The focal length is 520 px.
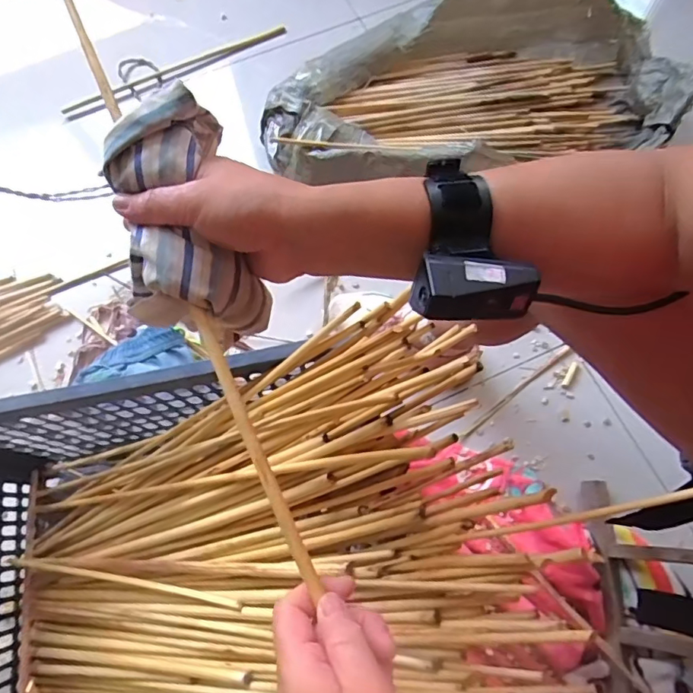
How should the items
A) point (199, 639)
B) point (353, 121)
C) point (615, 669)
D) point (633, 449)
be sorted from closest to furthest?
point (199, 639) → point (615, 669) → point (633, 449) → point (353, 121)

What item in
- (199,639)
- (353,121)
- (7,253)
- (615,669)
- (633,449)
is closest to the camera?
(199,639)

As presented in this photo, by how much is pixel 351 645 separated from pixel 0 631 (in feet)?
1.904

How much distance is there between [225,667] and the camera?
1.643 feet

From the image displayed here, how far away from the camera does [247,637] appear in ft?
1.622

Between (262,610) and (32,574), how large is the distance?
355 mm

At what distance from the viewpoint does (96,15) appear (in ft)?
3.909

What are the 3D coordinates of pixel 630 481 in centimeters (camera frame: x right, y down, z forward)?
(40.0, 18.9, 74.7)

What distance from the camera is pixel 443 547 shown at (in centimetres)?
42.3

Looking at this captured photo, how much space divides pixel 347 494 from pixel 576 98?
2.877 ft

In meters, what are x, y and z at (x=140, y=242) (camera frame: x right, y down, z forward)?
(-0.124, -0.063, 0.306)

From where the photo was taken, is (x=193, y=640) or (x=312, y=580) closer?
(x=312, y=580)

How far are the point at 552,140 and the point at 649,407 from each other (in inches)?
24.95

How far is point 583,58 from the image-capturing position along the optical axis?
1015mm

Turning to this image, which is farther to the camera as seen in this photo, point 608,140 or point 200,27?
point 200,27

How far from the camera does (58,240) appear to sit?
114.8 cm

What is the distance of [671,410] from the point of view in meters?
0.441

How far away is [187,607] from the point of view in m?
0.534

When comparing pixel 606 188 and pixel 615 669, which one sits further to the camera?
pixel 615 669

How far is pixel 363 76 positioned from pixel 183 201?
0.768 m

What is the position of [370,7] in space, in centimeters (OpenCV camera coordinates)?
(5.2, -74.7, 109.5)

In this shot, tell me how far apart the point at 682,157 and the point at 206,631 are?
0.554m

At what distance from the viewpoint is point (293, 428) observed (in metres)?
0.492
